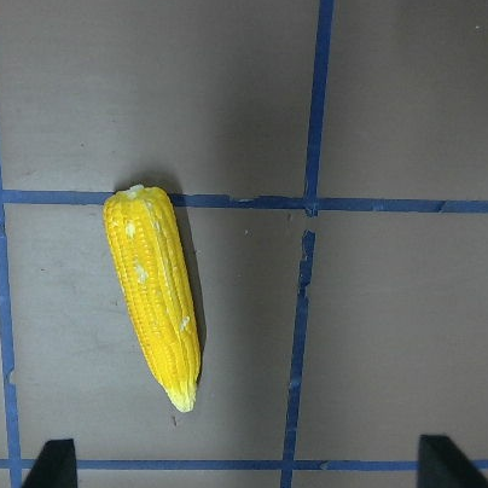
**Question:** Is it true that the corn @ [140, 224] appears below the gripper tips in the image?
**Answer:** No.

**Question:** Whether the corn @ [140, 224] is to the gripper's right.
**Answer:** No.

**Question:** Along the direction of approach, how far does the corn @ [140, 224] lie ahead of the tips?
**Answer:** Approximately 22.4 cm.

